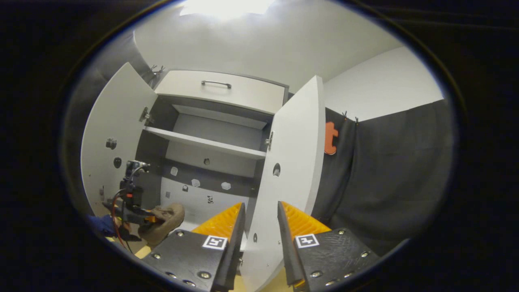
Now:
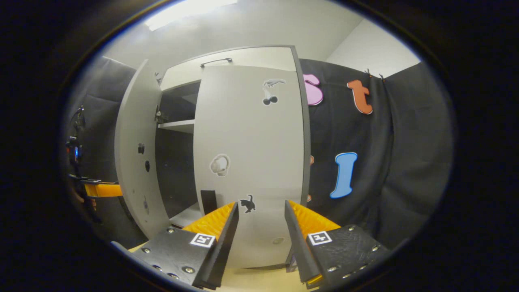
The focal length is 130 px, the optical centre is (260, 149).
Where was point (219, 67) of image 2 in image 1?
[219, 90]
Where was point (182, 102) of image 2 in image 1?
[169, 108]
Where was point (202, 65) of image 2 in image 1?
[203, 82]
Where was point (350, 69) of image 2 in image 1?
[330, 110]
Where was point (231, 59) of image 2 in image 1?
[230, 85]
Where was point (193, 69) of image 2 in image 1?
[192, 83]
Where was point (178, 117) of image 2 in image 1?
[162, 123]
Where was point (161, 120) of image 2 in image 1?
[147, 122]
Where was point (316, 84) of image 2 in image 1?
hidden
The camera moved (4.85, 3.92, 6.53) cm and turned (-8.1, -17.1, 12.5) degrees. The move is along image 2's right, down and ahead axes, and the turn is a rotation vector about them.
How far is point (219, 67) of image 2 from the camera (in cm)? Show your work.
Same point in image 1: (219, 90)
Lens distortion: too large to triangulate
Estimated depth ≈ 30.4 cm
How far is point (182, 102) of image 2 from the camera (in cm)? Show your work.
Same point in image 1: (169, 108)
Lens distortion: too large to triangulate
Estimated depth ≈ 50.4 cm
